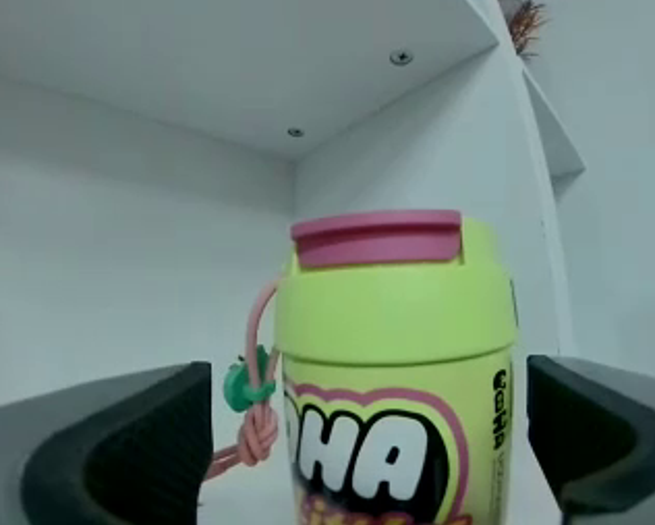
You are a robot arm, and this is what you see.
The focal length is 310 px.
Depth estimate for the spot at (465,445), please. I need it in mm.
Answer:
69
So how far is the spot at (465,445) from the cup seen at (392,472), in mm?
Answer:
19
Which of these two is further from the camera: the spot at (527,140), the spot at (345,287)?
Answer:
spot at (527,140)
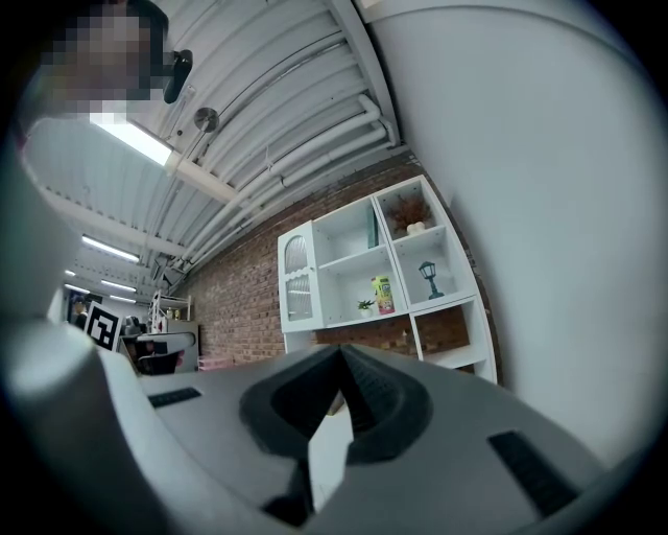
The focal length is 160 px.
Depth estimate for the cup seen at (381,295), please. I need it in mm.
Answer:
682
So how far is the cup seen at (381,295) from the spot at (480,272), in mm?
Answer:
658
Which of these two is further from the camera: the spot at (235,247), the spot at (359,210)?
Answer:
spot at (235,247)
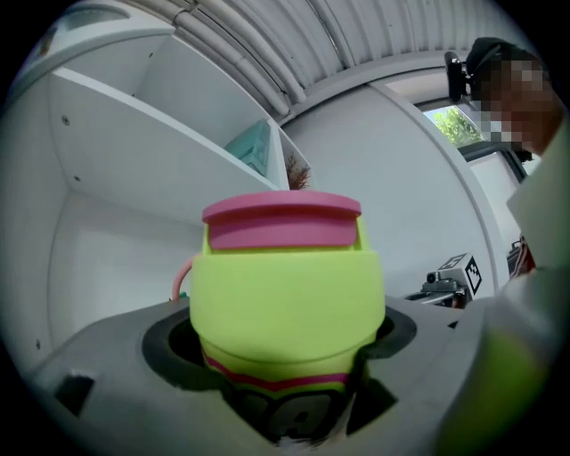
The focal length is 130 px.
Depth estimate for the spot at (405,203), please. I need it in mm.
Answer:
524
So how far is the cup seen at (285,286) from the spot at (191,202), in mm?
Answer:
262
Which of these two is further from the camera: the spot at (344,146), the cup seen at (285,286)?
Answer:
spot at (344,146)
